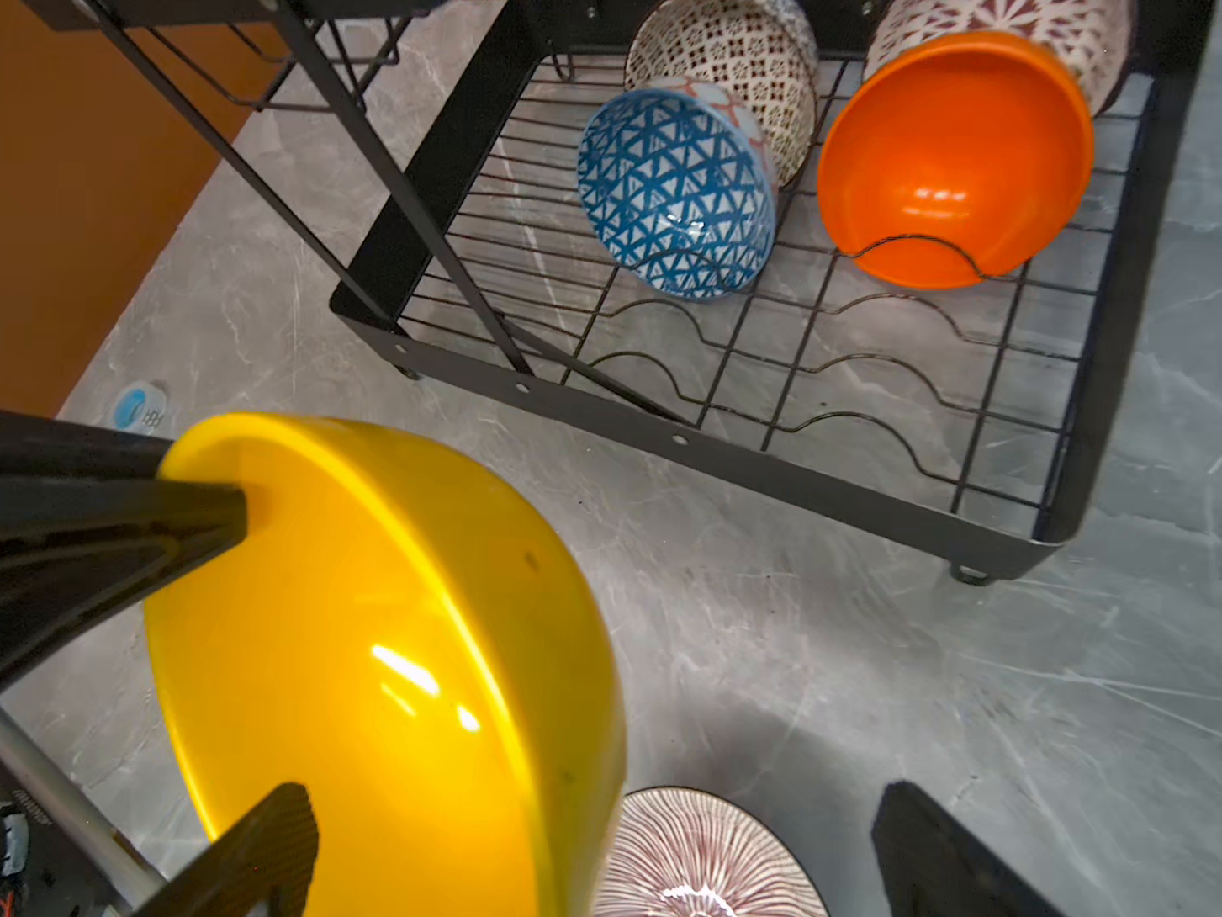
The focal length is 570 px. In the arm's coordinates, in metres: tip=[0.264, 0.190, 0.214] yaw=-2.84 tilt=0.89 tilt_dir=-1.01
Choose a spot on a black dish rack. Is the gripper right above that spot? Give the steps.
Black dish rack: pixel (906, 411)
Spot straight below the gripper: (609, 815)
Gap right in the picture ≈ 0.104 m
Gap up in the picture ≈ 0.165 m
Picture right, in the arm's axes = (cos(yaw), sin(yaw)) = (cos(-2.84), sin(-2.84)) = (-0.955, -0.297)
Picture up, in the arm's axes = (-sin(yaw), cos(yaw)) = (0.297, -0.955)
Move = gap right · picture right + gap up · picture up = 0.104 · (-0.955, -0.297) + 0.165 · (0.297, -0.955) = (-0.050, -0.188) m
Goal = tip + move = (0.264, 0.190) + (-0.050, -0.188) = (0.214, 0.002) m
Distance to move = √((-0.050)² + (-0.188)²) = 0.195 m
Lined up (within 0.02 m)? 0.195 ≥ 0.02, so no
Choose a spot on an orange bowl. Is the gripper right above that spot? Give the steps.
Orange bowl: pixel (956, 162)
Spot straight below the gripper: (609, 815)
Gap right in the picture ≈ 0.139 m
Gap up in the picture ≈ 0.271 m
Picture right, in the arm's axes = (cos(yaw), sin(yaw)) = (cos(-2.84), sin(-2.84)) = (-0.955, -0.297)
Picture up, in the arm's axes = (-sin(yaw), cos(yaw)) = (0.297, -0.955)
Move = gap right · picture right + gap up · picture up = 0.139 · (-0.955, -0.297) + 0.271 · (0.297, -0.955) = (-0.052, -0.300) m
Goal = tip + move = (0.264, 0.190) + (-0.052, -0.300) = (0.212, -0.110) m
Distance to move = √((-0.052)² + (-0.300)²) = 0.304 m
Lined up (within 0.02 m)? 0.304 ≥ 0.02, so no
